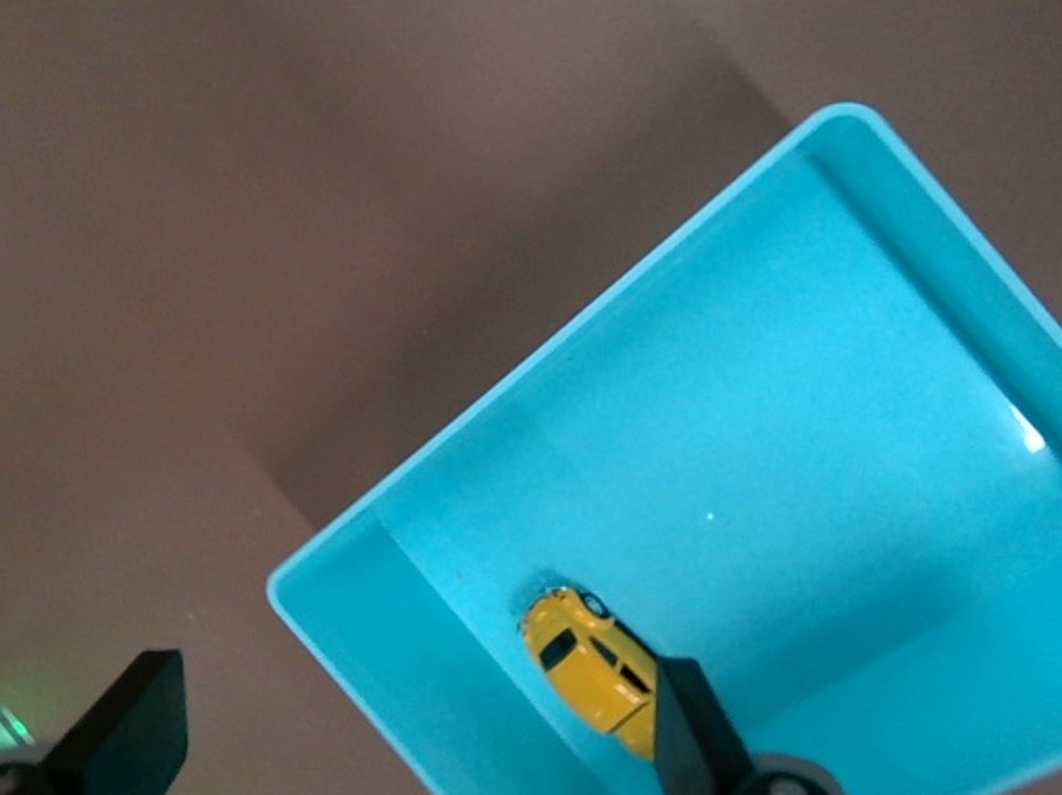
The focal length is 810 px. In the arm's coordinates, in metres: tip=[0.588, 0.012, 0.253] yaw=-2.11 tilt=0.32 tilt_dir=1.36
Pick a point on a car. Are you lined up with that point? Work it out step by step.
Car: pixel (598, 667)
Where the gripper would land: (604, 394)
Error right in the picture ≈ 0.003 m
Error up in the picture ≈ -0.134 m
Picture right, in the arm's axes = (cos(yaw), sin(yaw)) = (cos(-2.11), sin(-2.11)) = (-0.513, -0.858)
Picture up, in the arm's axes = (-sin(yaw), cos(yaw)) = (0.858, -0.513)
Move = error right × picture right + error up × picture up = 0.003 × (-0.513, -0.858) + (-0.134) × (0.858, -0.513) = (-0.117, 0.066) m
Target = tip + move = (0.588, 0.012) + (-0.117, 0.066) = (0.471, 0.078) m
Length of the move = √((-0.117)² + 0.066²) = 0.134 m
Lined up (within 0.02 m)? 0.134 ≥ 0.02, so no
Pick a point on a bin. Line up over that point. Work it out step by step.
Bin: pixel (415, 714)
Where the gripper would land: (604, 394)
Error right in the picture ≈ -0.079 m
Error up in the picture ≈ -0.147 m
Picture right, in the arm's axes = (cos(yaw), sin(yaw)) = (cos(-2.11), sin(-2.11)) = (-0.513, -0.858)
Picture up, in the arm's axes = (-sin(yaw), cos(yaw)) = (0.858, -0.513)
Move = error right × picture right + error up × picture up = -0.079 × (-0.513, -0.858) + (-0.147) × (0.858, -0.513) = (-0.086, 0.143) m
Target = tip + move = (0.588, 0.012) + (-0.086, 0.143) = (0.502, 0.155) m
Length of the move = √((-0.086)² + 0.143²) = 0.167 m
Already lined up (within 0.02 m)? 0.167 ≥ 0.02, so no
